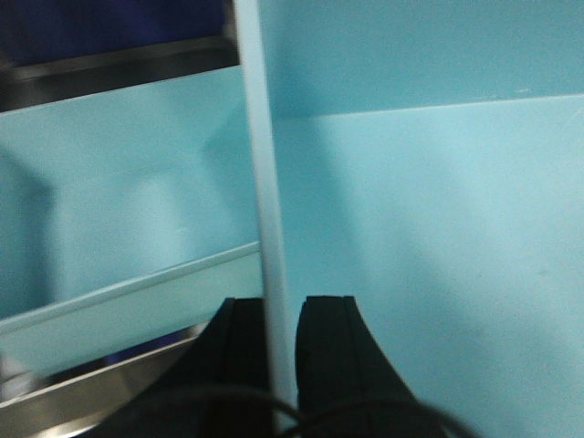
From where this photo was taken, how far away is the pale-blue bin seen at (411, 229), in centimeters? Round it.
20 cm
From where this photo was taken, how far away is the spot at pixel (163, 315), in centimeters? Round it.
34 cm
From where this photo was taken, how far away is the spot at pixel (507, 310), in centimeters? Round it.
19 cm
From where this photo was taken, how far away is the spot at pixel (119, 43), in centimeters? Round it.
68 cm
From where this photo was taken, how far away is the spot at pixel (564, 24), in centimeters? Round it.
21 cm
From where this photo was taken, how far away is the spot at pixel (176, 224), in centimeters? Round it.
46 cm
